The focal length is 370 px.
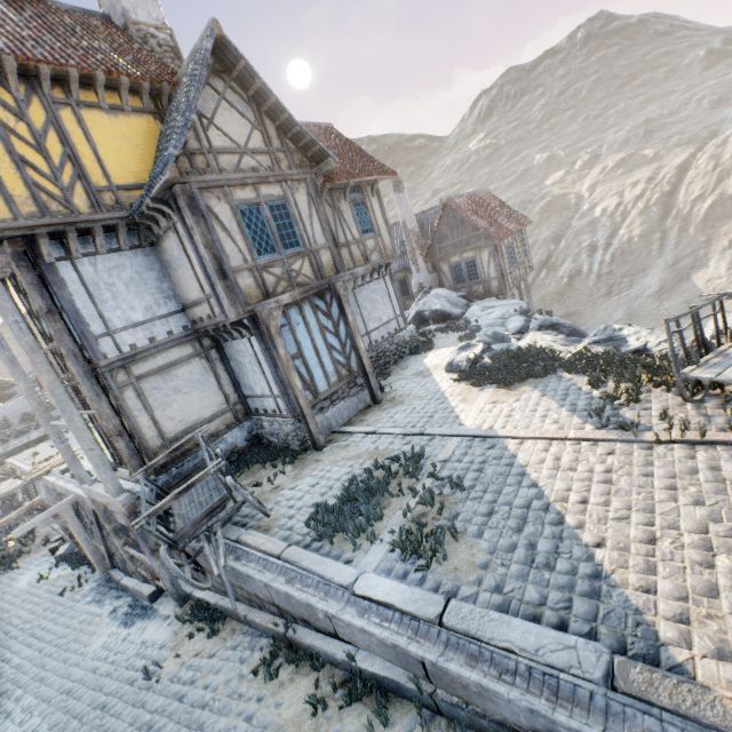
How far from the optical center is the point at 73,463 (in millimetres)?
10172

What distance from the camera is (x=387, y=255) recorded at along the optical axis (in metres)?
14.5

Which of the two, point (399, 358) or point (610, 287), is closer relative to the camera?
point (399, 358)

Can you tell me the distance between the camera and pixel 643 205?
42.0 metres

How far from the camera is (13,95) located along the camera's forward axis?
7211 mm

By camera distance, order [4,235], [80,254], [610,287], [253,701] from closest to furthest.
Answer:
[253,701] → [4,235] → [80,254] → [610,287]

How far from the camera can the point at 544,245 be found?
47469 mm

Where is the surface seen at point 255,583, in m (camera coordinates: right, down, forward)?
(-1.83, 3.61, 6.07)

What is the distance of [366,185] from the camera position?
1385 cm

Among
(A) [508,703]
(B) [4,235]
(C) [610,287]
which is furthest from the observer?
(C) [610,287]

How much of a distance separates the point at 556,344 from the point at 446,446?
528 centimetres

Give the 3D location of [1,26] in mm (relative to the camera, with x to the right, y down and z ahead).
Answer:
(-7648, -7119, 7684)

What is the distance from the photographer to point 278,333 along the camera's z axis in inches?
354

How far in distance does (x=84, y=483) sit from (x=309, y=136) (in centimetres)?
1145

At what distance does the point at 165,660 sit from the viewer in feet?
25.7

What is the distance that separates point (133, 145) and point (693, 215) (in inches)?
1926

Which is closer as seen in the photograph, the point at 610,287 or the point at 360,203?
the point at 360,203

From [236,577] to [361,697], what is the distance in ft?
9.24

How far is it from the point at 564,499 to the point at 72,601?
16.3 metres

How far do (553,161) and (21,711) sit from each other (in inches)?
3325

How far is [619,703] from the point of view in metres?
3.11

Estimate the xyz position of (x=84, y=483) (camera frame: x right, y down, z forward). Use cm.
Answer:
(-794, 330, 1031)

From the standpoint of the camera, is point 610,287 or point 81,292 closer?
point 81,292
